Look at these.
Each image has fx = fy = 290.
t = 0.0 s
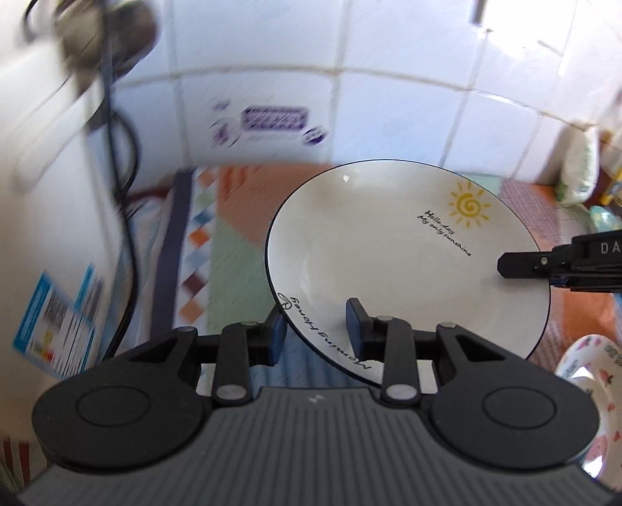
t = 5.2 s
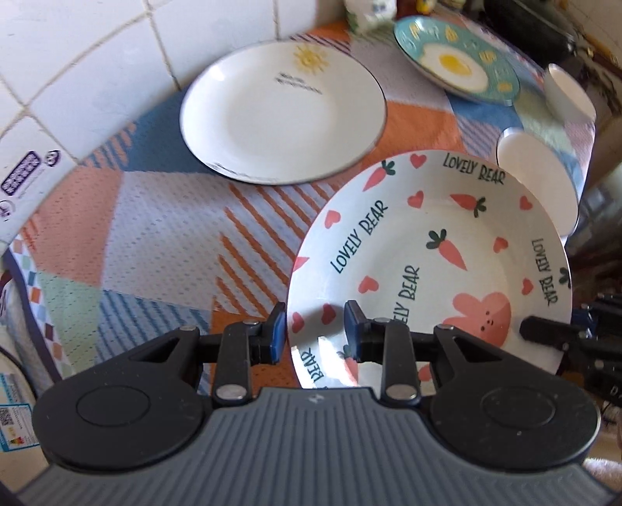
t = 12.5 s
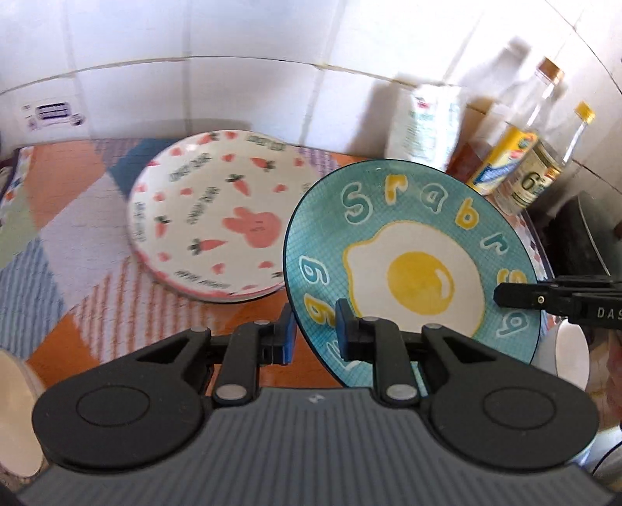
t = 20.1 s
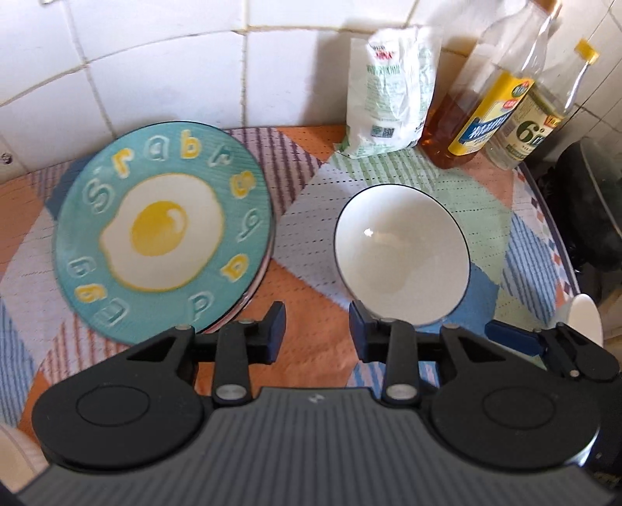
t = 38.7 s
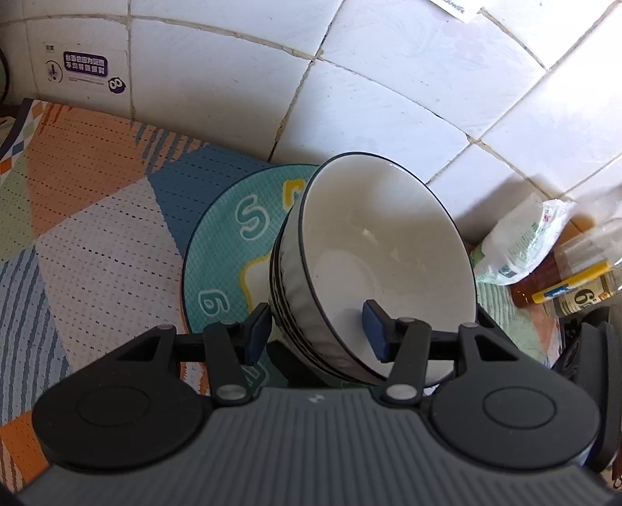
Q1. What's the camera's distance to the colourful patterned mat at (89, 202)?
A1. approximately 19.4 cm

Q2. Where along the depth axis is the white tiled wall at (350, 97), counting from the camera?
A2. approximately 20.4 cm

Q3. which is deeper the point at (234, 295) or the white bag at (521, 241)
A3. the white bag at (521, 241)

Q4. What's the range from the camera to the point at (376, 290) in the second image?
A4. approximately 17.0 cm

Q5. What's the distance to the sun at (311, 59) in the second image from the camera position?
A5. approximately 29.1 cm

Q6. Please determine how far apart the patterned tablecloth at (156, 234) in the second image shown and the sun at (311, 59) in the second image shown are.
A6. approximately 25.4 cm

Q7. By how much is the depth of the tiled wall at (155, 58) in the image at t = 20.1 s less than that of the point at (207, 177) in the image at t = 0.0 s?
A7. 9.3 cm

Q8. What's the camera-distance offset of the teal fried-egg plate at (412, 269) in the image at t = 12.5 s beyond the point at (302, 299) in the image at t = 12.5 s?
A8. approximately 4.5 cm

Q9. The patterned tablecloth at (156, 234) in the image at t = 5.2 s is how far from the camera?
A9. approximately 24.6 cm

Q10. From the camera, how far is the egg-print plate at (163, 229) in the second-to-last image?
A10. approximately 22.4 cm

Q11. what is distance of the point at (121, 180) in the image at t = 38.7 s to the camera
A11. approximately 21.2 cm

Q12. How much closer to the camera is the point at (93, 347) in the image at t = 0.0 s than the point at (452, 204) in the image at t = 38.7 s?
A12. 14.5 cm

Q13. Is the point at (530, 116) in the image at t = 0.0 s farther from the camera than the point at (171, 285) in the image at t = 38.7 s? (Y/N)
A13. Y

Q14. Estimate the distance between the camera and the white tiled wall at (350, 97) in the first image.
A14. approximately 26.2 cm

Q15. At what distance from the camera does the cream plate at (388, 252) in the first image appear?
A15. approximately 19.1 cm

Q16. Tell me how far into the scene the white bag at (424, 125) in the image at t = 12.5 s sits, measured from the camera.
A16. approximately 30.7 cm

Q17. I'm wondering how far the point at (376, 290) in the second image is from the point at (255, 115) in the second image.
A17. approximately 21.0 cm

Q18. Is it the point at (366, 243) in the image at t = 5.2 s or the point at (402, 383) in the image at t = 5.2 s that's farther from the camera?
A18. the point at (366, 243) in the image at t = 5.2 s

